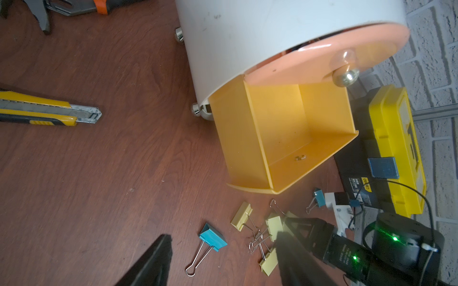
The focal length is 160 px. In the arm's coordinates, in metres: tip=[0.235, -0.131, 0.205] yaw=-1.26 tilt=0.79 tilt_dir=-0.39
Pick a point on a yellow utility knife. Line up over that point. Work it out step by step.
Yellow utility knife: at (44, 111)
Where the gripper would land: (158, 191)
Error right in the image ≈ -0.130 m
Error up in the image ≈ 0.099 m
Image right, in the arm's axes = (cos(yaw), sin(yaw)) = (cos(-1.26), sin(-1.26)) = (0.306, -0.952)
Image up, in the arm's axes = (-sin(yaw), cos(yaw)) = (0.952, 0.306)
Move = error right * image right + error up * image up = -0.130 * (0.306, -0.952) + 0.099 * (0.952, 0.306) = (0.054, 0.154) m
Target = tip + move = (0.235, -0.131) + (0.054, 0.154) = (0.289, 0.023) m
Length of the move = sqrt(0.054^2 + 0.154^2) = 0.163 m
Lined up before moving (within 0.02 m)? 0.163 >= 0.02, so no
